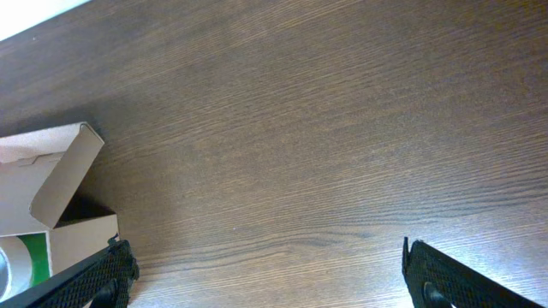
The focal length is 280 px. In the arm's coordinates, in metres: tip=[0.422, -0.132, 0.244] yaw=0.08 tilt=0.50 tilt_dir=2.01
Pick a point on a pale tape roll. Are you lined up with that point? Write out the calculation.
Pale tape roll: at (15, 262)
Going straight down, the gripper lands at: (310, 190)
Offset right in the image ≈ -0.361 m
Offset up in the image ≈ -0.093 m
Image right, in the arm's axes = (cos(yaw), sin(yaw)) = (cos(0.08), sin(0.08)) = (0.997, 0.080)
Image up, in the arm's axes = (-sin(yaw), cos(yaw)) = (-0.080, 0.997)
Move = offset right · image right + offset up · image up = -0.361 · (0.997, 0.080) + (-0.093) · (-0.080, 0.997) = (-0.352, -0.122) m
New position = tip + move = (0.422, -0.132) + (-0.352, -0.122) = (0.070, -0.254) m
Length of the move = √((-0.352)² + (-0.122)²) = 0.373 m
Lined up (within 0.02 m)? 0.373 ≥ 0.02, so no
